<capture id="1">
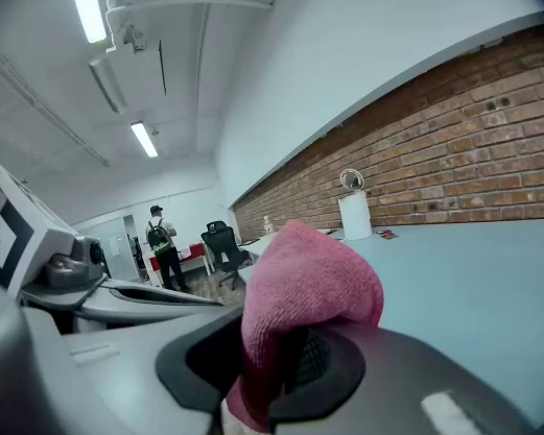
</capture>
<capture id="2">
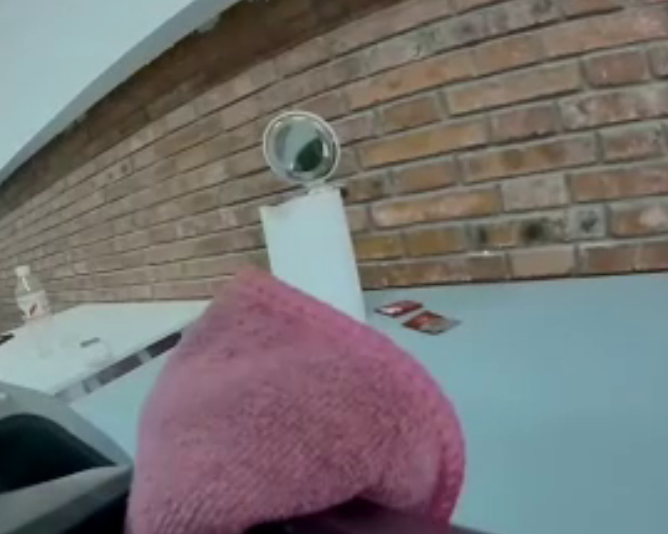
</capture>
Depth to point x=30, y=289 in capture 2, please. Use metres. I'd say 0.63 m.
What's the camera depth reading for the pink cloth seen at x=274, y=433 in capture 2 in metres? Maybe 0.08 m.
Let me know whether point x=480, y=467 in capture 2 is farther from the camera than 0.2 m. yes
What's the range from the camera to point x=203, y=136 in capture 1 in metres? Looks like 3.34 m.
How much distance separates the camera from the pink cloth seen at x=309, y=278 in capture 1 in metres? 0.07 m, roughly.
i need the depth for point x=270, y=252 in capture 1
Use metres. Looks like 0.10 m.
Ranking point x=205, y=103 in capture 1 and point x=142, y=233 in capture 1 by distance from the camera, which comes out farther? Point x=142, y=233 in capture 1, by depth.
